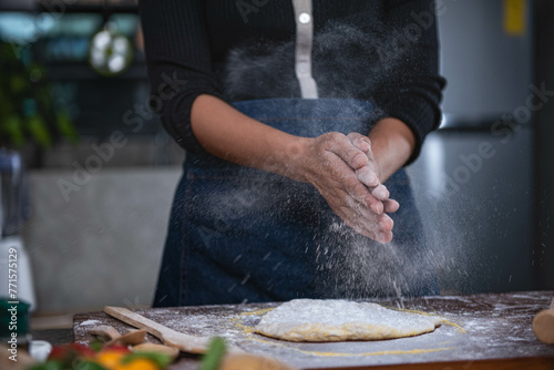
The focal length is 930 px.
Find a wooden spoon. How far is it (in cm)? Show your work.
Position in the image: (163, 331)
Edges: (104, 308), (242, 351)
Apparent size = √((242 − 104)² + (351 − 308)²) = 145 px
True size ≈ 17.4 cm
Distance = focal length × true size / apparent size = 930 × 17.4 / 145 = 111.6 cm
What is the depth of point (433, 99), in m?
1.483
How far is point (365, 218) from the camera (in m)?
1.356
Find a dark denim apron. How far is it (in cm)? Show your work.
Position in the image: (283, 227)
Edges: (170, 229), (420, 225)
Apparent size = √((420 − 170)² + (229 − 225)²) = 250 px
True size ≈ 39.7 cm
Distance = focal length × true size / apparent size = 930 × 39.7 / 250 = 147.7 cm
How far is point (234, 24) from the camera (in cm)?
151.5
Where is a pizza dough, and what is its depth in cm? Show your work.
Position in the image: (341, 321)
Edges: (259, 321), (439, 324)
Apparent size = √((439 − 259)² + (324 − 321)²) = 180 px
True size ≈ 23.4 cm
Distance = focal length × true size / apparent size = 930 × 23.4 / 180 = 120.9 cm
